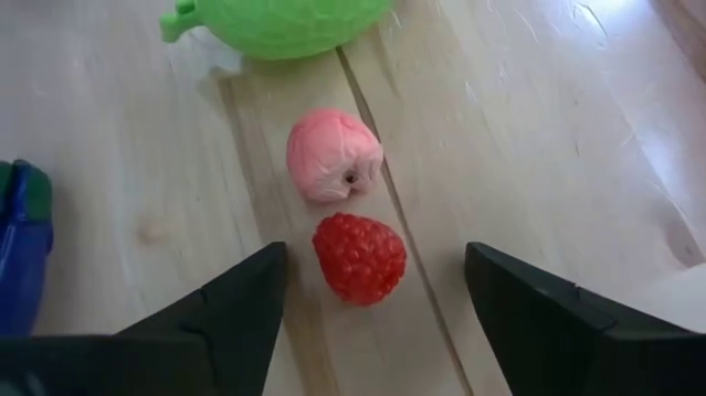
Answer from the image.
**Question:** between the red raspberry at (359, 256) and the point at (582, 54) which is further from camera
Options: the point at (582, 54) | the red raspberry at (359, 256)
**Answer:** the point at (582, 54)

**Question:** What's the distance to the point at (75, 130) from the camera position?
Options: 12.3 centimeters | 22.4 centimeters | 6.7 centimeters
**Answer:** 12.3 centimeters

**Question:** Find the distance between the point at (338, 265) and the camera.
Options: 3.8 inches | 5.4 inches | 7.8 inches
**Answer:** 3.8 inches

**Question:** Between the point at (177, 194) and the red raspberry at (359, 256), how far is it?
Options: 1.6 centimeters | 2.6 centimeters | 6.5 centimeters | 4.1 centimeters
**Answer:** 6.5 centimeters

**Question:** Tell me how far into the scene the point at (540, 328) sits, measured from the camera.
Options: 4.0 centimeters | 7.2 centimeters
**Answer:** 7.2 centimeters

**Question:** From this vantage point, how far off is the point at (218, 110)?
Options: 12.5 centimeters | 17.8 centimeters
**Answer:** 12.5 centimeters

